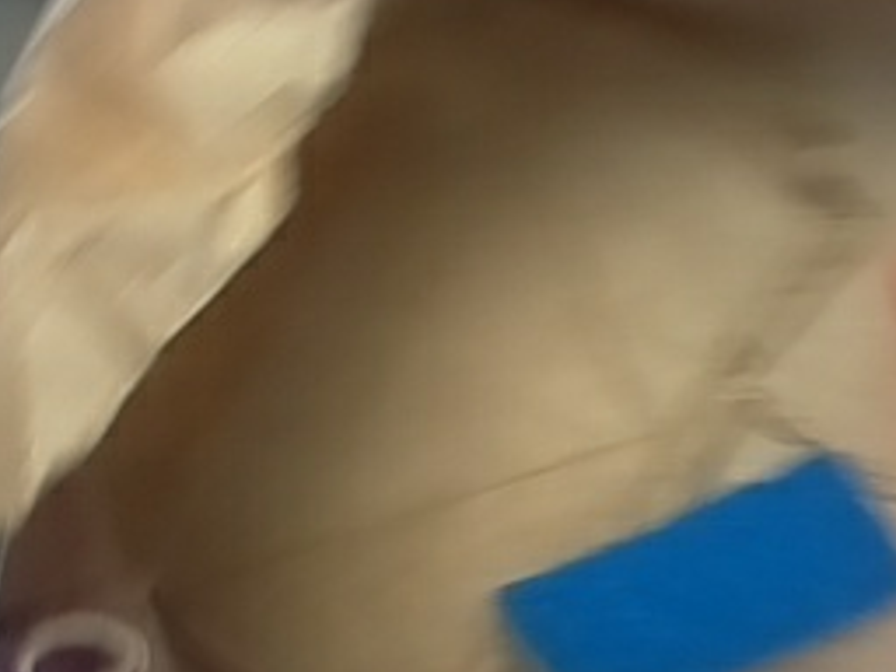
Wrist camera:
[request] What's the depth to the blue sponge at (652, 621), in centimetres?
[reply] 18cm.
